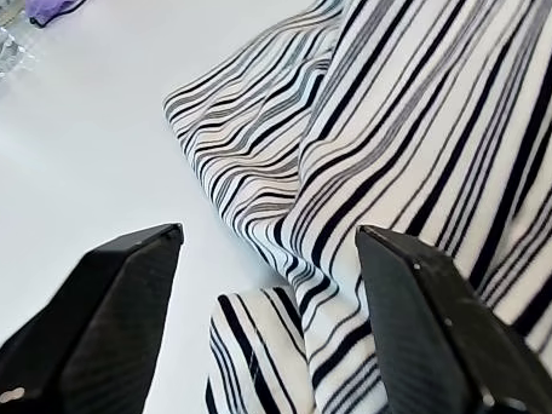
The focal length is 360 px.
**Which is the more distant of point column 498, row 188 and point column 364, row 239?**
point column 498, row 188

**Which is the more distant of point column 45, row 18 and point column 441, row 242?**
point column 45, row 18

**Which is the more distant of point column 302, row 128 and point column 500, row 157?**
point column 302, row 128

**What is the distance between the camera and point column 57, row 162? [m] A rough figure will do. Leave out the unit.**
0.32

